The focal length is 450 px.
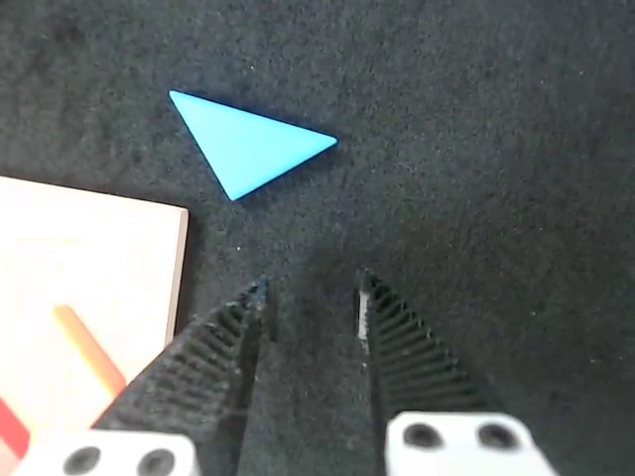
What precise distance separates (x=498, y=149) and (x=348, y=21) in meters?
0.06

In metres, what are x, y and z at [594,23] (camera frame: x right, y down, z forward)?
(0.083, -0.061, 0.132)

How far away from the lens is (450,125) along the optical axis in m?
0.13

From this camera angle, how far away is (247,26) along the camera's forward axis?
0.428 feet

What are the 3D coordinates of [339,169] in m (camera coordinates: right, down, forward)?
(0.008, -0.019, 0.135)

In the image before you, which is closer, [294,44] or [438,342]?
[438,342]

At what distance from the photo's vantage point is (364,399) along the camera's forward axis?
5.65 inches

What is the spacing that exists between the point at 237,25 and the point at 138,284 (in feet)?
0.27

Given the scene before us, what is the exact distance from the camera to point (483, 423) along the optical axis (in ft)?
0.25

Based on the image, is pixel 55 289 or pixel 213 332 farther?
pixel 55 289

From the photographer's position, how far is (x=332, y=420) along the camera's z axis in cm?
14.4

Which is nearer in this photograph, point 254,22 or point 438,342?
point 438,342

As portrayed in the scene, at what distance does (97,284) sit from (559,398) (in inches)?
5.82

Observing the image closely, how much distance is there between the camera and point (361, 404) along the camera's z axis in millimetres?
144

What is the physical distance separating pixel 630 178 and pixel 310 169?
9.7 centimetres

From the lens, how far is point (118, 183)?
0.14 metres

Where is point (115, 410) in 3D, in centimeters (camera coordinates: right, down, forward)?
(-3.6, 3.3, 8.4)

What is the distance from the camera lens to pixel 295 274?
0.14 m

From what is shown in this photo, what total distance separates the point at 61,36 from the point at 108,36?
0.045 feet

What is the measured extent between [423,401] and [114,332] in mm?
96

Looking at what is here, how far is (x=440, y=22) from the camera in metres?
0.13
